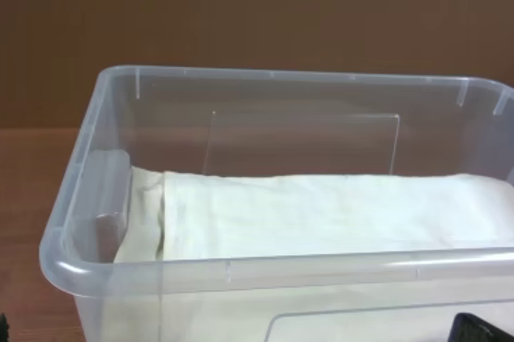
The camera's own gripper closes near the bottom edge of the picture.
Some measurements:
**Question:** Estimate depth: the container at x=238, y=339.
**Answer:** 8.2 inches

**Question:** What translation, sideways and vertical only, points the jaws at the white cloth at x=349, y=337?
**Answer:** Right: 2.3 inches and down: 3.8 inches

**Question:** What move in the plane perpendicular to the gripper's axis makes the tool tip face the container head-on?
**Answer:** Right: 0.1 inches and down: 3.4 inches

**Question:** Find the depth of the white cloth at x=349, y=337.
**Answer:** 8.8 inches

